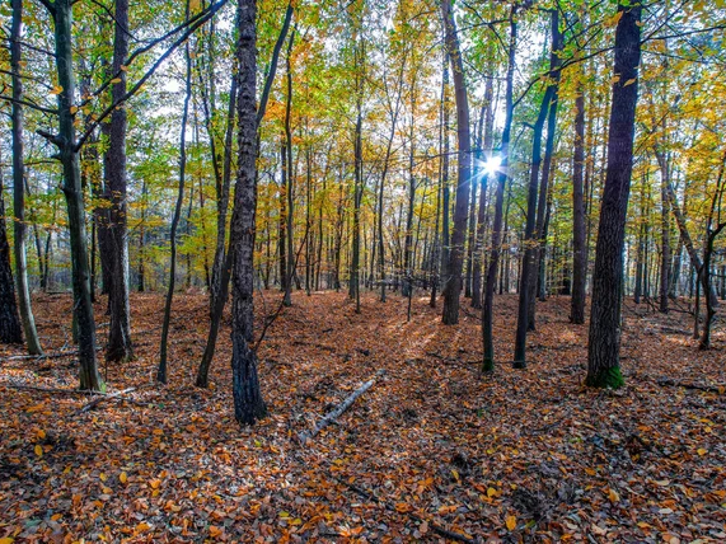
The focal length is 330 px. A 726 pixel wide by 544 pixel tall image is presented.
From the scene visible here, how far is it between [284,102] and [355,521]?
1197cm

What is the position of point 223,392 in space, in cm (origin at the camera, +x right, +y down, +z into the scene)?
(-263, 226, 622)

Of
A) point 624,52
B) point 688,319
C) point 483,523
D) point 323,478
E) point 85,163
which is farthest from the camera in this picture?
point 688,319

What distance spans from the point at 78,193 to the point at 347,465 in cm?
519

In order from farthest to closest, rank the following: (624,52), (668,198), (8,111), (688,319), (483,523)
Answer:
(688,319) → (668,198) → (8,111) → (624,52) → (483,523)

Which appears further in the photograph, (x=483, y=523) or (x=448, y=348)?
(x=448, y=348)

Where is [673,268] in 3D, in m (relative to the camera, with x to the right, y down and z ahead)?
(22.58, -0.23, 24.45)

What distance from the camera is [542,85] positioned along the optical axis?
20.8 ft

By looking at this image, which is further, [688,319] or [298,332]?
[688,319]

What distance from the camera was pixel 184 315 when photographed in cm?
1167

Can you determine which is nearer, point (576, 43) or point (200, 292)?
point (576, 43)

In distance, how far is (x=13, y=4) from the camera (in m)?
6.23

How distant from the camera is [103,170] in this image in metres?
13.7

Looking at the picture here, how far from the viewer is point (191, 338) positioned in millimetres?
9723

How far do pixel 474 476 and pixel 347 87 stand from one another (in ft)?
43.6

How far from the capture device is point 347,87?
1296 cm

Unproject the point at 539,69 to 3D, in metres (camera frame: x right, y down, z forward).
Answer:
(5.01, -5.75, 9.48)

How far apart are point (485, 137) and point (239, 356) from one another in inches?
606

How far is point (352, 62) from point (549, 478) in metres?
13.7

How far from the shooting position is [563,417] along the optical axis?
5.09 meters

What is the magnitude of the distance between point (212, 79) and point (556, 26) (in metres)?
8.25

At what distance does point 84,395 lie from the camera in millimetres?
5004

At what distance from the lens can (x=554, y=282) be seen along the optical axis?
25588mm
